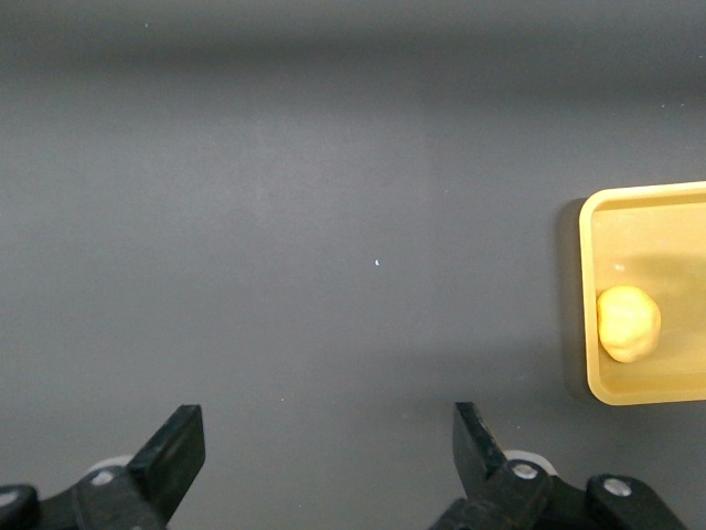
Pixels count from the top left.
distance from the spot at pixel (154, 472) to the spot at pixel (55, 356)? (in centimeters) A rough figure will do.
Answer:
57
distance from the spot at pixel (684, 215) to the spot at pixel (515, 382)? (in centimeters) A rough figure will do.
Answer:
30
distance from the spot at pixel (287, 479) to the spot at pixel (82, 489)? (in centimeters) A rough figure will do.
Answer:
51
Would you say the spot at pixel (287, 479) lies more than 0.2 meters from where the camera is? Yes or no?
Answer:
Yes.
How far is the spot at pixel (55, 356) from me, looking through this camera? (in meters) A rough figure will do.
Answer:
0.56
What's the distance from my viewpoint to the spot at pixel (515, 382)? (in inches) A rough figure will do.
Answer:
22
